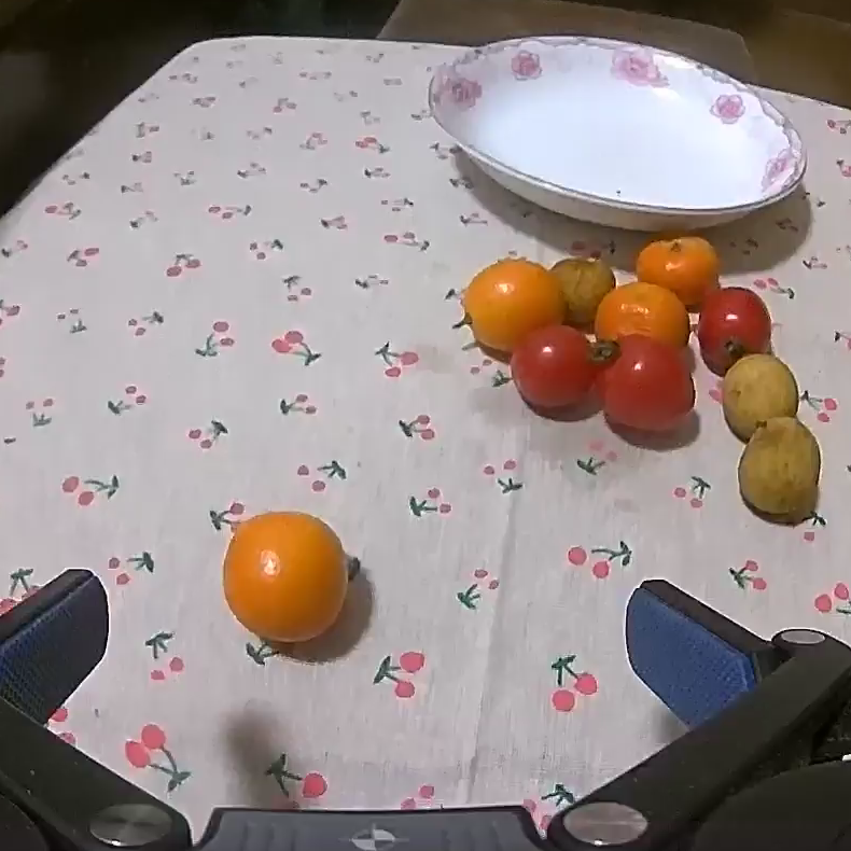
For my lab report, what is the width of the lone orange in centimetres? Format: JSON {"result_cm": 3}
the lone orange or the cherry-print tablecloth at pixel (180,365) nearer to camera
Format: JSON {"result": "lone orange"}
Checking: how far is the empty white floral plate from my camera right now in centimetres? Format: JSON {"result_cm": 37}
